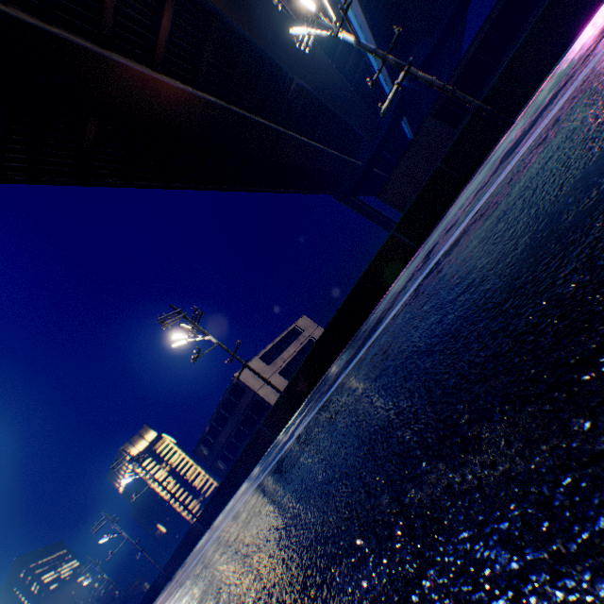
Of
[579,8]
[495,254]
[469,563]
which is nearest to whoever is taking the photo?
[469,563]

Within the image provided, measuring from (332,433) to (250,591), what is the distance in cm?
148

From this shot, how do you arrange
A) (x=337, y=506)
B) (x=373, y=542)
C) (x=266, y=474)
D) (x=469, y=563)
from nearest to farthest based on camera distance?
(x=469, y=563) < (x=373, y=542) < (x=337, y=506) < (x=266, y=474)

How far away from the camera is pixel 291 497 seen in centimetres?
310

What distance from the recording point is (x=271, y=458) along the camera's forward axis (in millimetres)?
10586

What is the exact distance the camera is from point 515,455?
0.81 meters

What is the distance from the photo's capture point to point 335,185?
4494cm

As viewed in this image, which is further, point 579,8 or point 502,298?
point 579,8

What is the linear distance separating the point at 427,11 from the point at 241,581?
49.8 meters

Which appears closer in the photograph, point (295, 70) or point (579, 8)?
point (579, 8)

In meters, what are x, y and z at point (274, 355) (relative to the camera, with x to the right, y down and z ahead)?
(-3.68, 7.06, 39.97)

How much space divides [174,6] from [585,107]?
16.2 meters

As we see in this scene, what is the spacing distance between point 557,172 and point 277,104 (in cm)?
2412

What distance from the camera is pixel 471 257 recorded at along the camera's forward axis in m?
2.82

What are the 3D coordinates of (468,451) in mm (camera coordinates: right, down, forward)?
(550, 494, 998)

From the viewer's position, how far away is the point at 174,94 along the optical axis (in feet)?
43.8

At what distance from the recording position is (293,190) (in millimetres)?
34562

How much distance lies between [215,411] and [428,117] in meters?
35.2

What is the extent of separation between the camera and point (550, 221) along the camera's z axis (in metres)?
1.65

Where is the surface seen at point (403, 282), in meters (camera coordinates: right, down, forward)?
(2.78, -0.53, 8.27)

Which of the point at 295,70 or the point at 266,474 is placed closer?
the point at 266,474

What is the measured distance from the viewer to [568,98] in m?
3.64

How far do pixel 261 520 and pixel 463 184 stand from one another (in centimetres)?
1195
